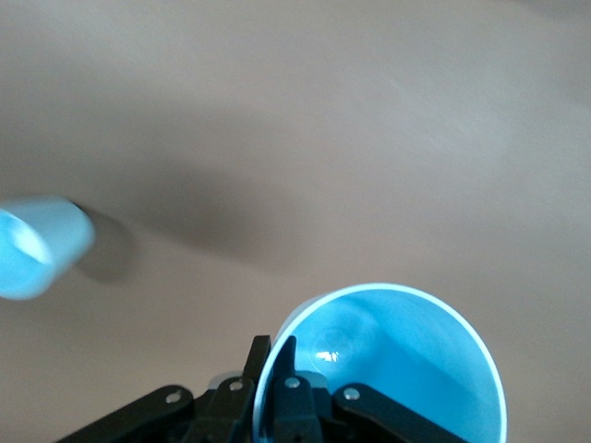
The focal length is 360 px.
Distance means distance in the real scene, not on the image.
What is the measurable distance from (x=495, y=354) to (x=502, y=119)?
256 millimetres

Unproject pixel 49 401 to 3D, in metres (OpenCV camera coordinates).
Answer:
(-0.305, 0.219, 0.434)

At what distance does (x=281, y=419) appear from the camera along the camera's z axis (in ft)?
0.302

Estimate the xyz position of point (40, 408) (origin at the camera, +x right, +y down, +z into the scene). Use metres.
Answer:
(-0.318, 0.229, 0.438)

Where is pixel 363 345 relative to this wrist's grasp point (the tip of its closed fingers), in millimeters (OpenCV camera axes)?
(48, 9, 36)

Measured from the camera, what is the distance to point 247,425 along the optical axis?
0.336 feet

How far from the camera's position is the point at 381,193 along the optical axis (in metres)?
0.346

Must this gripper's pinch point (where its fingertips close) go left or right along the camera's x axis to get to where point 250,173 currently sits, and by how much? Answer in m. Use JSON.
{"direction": "left", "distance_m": 0.035}

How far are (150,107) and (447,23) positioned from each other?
271 mm

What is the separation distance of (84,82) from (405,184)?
12.28 inches

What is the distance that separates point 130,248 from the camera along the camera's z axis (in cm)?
37.1

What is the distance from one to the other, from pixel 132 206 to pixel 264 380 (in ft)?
0.964

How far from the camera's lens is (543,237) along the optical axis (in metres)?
0.355

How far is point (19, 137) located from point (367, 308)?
1.177ft

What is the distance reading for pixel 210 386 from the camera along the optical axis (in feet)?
1.320

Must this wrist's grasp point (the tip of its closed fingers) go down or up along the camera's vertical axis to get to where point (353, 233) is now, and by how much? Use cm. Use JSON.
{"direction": "up", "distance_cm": 4.9}

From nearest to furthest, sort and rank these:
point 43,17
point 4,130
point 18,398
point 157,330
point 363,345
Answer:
point 363,345
point 43,17
point 4,130
point 157,330
point 18,398

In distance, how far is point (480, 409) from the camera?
0.457 ft

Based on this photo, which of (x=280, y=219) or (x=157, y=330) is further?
(x=157, y=330)

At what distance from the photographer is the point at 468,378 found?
0.146 meters

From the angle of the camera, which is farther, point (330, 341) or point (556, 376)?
point (556, 376)

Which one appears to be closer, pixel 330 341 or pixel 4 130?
pixel 330 341

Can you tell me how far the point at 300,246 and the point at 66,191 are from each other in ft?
0.789

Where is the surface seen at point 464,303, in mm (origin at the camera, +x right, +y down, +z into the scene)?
(177, 86, 379)

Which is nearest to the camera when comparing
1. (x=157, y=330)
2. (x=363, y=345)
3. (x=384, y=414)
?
(x=384, y=414)

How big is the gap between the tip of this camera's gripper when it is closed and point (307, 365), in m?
0.050

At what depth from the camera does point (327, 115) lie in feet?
1.069
